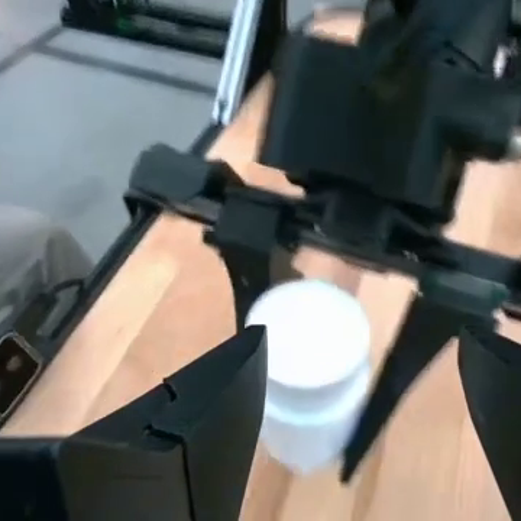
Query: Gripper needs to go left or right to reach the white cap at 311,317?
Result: Left
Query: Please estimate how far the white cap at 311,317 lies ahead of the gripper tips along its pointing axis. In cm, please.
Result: 2.8cm
